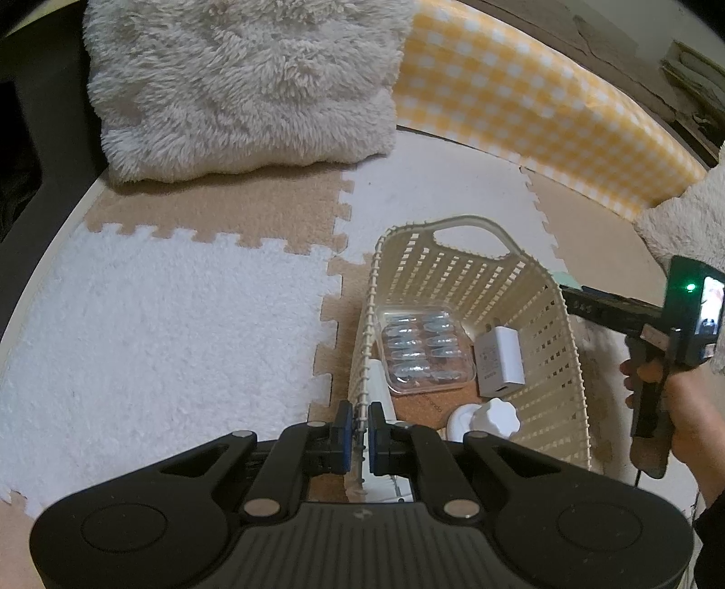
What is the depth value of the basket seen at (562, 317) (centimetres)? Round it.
~20 centimetres.

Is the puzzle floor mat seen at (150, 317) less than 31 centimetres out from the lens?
Yes.

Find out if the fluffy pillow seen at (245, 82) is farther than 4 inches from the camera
Yes.

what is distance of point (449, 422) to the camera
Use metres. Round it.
~0.22 metres.

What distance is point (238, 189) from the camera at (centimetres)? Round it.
~33 centimetres.

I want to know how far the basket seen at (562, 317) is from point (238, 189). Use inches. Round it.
~13 inches.

